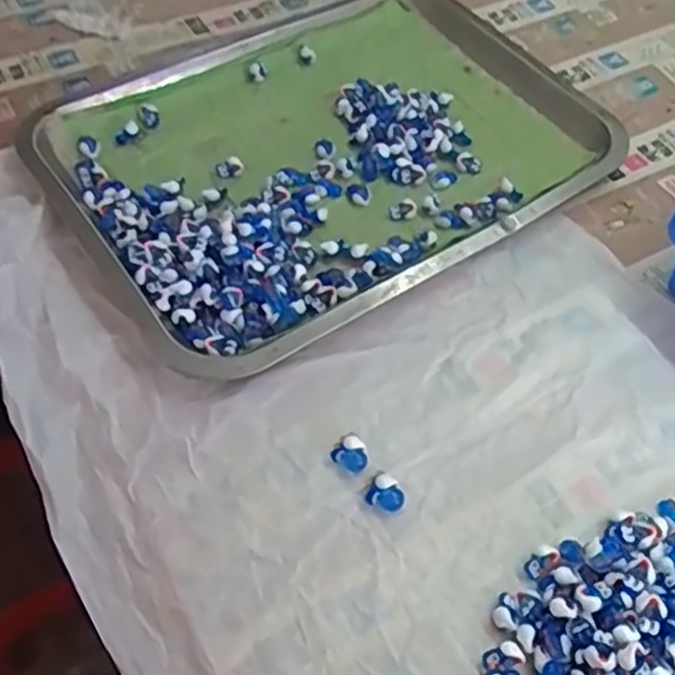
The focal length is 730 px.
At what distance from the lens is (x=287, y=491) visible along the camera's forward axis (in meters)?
0.372

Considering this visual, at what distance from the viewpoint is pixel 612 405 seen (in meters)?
0.390

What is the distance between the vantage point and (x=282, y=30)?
58.1 cm

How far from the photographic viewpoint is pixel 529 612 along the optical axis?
323 millimetres

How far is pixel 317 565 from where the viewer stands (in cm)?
34.9

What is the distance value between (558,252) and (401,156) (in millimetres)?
125

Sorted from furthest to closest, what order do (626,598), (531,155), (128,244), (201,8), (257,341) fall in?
(201,8) > (531,155) > (128,244) > (257,341) > (626,598)

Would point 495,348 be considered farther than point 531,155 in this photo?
No

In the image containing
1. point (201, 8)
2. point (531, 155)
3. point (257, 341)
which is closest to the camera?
point (257, 341)

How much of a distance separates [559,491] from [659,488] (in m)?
0.053

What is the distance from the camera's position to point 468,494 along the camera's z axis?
1.207 ft

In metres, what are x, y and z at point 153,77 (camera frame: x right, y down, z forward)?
(-0.130, -0.185, 0.540)

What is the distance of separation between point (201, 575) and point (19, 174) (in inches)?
12.06

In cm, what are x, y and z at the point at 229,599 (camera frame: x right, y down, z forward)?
(-5.0, 12.1, 34.2)

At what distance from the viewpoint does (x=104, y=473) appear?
1.252ft

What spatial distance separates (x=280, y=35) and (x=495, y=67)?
0.169 m

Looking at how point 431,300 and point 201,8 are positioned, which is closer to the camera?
point 431,300

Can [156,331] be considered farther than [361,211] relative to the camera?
No

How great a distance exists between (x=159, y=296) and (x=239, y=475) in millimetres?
117

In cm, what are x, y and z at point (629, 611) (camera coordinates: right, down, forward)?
(13.0, 12.2, 31.3)

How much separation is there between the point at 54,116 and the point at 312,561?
347 mm

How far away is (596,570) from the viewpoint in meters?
0.329

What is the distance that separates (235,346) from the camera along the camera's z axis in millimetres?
409
